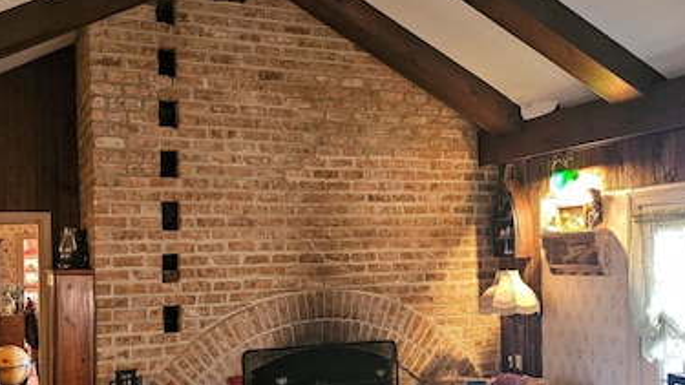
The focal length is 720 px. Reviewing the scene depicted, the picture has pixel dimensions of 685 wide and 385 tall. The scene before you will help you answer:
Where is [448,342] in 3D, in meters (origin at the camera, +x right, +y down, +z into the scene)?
(0.80, 1.14, 5.41)

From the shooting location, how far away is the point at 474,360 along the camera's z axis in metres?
5.50

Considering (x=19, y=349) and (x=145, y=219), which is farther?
(x=19, y=349)

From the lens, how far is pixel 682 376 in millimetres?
3408

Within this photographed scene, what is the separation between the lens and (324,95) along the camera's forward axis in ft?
17.3

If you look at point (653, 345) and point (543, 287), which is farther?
point (543, 287)

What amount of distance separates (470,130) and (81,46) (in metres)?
2.88

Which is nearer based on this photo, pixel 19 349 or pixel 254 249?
pixel 254 249

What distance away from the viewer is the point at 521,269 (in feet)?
17.8

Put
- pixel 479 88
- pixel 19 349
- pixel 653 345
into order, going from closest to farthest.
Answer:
pixel 653 345
pixel 479 88
pixel 19 349

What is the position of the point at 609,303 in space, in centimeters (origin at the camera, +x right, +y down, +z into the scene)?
(172, 72, 462)

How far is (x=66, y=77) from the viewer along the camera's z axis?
18.2 ft

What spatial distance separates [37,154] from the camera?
214 inches

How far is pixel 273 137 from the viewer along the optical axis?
16.6 feet

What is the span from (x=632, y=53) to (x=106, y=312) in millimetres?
3480

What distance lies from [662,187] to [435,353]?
6.67ft

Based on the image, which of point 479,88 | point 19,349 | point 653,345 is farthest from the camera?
point 19,349

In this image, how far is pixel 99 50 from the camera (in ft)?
15.1

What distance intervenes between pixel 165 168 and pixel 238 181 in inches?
19.2

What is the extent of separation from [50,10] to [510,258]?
3560 mm

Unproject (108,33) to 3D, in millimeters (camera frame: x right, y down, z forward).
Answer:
(-1474, -996, 4652)

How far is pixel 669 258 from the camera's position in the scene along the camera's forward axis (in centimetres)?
422

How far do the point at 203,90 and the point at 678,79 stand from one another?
9.52 feet
